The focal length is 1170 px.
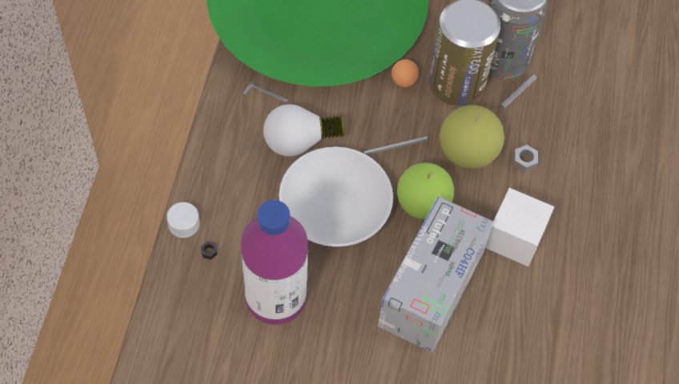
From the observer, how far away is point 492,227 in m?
1.219

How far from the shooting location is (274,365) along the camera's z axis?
1.187m

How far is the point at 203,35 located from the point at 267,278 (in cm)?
133.8

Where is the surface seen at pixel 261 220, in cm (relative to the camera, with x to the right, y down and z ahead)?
(-7.1, 2.6, 106.0)

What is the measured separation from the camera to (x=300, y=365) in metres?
1.188

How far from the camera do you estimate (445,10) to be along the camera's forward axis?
126.5 cm

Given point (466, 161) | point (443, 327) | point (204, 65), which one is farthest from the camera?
point (204, 65)

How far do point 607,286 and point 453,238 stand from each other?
0.188 m

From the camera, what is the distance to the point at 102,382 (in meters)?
2.004

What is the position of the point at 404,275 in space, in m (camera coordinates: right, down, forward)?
(0.065, 0.083, 1.161)

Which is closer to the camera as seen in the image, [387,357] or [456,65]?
[387,357]

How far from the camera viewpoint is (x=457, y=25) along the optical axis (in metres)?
1.254

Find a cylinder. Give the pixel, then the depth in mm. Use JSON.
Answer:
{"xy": [182, 219], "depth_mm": 1241}

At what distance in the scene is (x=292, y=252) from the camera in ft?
3.584

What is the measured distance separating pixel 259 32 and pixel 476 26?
27.5 cm

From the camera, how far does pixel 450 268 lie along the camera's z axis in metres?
1.166

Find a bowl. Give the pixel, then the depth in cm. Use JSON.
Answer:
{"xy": [337, 195], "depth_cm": 128.1}

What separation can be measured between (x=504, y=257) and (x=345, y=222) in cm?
17.6

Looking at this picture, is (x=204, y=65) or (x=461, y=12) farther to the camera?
(x=204, y=65)
